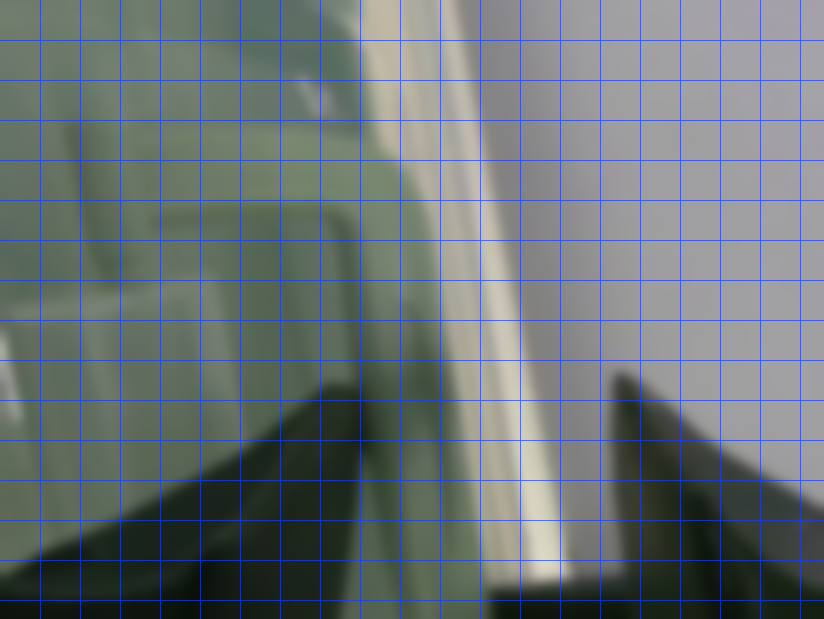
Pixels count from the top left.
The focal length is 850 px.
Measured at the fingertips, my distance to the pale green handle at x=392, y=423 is 1.5 cm.
